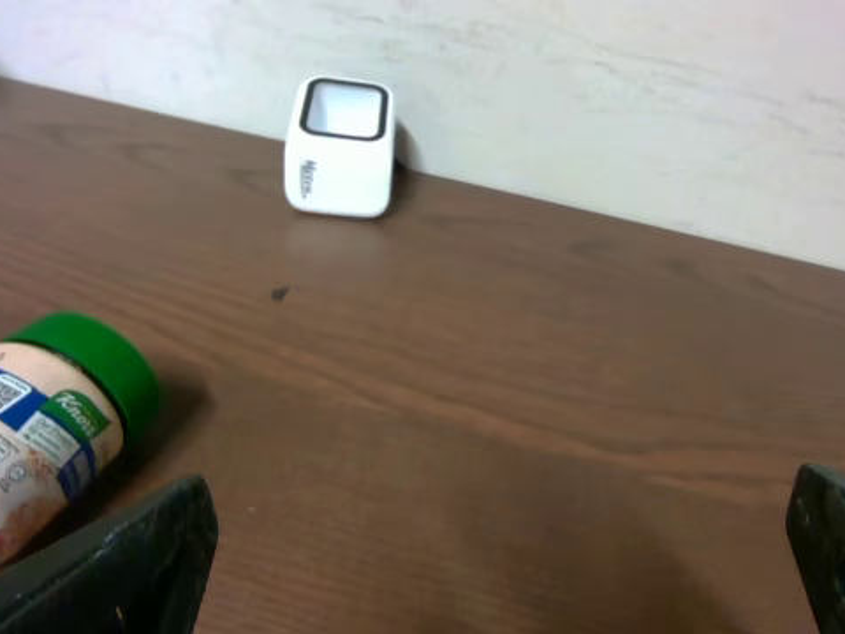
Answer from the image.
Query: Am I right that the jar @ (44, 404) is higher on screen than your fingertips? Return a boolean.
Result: True
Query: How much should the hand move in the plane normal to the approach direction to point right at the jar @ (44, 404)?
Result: 16.6 centimetres to the left / 4.6 centimetres down
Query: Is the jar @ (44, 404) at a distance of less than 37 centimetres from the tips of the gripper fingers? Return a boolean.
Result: True
